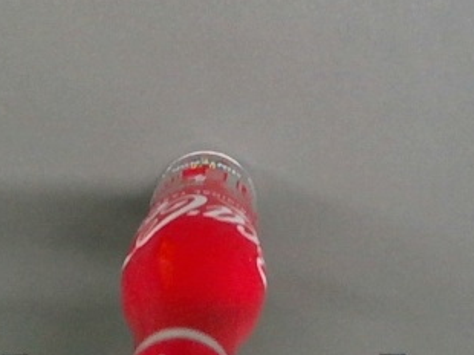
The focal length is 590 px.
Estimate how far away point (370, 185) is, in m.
0.313
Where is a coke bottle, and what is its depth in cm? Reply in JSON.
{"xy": [190, 300], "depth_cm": 16.7}
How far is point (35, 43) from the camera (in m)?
0.291
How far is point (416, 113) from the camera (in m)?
0.305
